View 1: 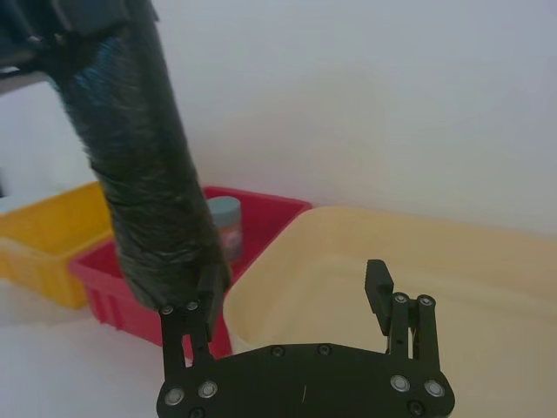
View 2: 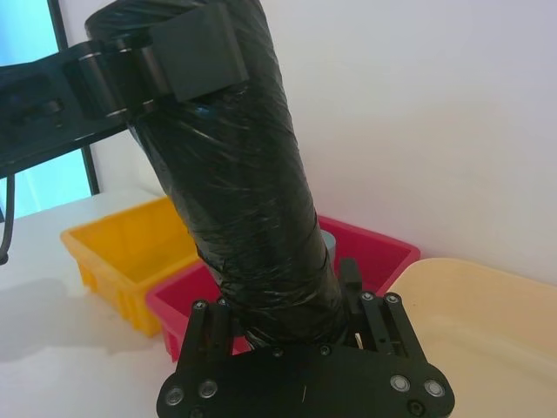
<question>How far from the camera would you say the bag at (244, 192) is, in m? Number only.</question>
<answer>0.106</answer>
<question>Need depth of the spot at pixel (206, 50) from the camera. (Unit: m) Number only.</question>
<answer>0.082</answer>
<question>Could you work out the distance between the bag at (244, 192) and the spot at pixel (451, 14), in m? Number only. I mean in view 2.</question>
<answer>0.290</answer>
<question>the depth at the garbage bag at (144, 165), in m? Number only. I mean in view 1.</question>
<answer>0.151</answer>
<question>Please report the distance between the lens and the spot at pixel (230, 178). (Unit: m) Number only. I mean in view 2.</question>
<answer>0.105</answer>
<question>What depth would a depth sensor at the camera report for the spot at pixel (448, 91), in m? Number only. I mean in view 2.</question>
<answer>0.317</answer>
